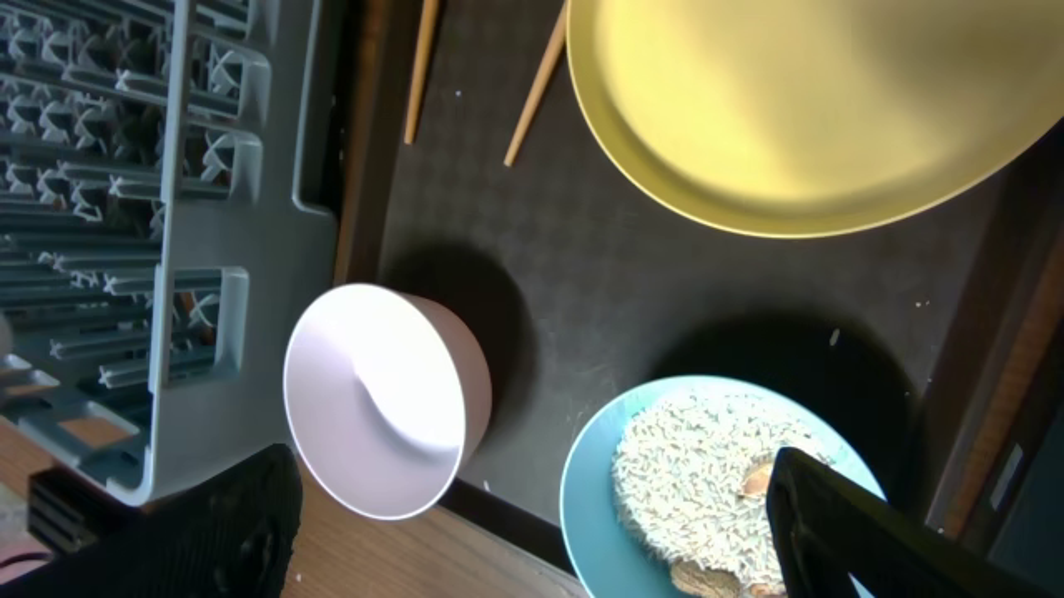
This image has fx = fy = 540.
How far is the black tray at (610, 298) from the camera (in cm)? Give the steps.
Real size: about 31.1 cm
Edge pixels: (352, 230), (988, 391)
Size in pixels = sqrt((988 - 352)^2 + (391 - 230)^2) = 656 px
Distance = focal length * real size / size in pixels = 540 * 31.1 / 656 = 25.6 cm
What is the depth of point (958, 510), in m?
0.20
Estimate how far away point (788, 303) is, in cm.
22.2
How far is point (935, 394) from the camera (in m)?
0.20
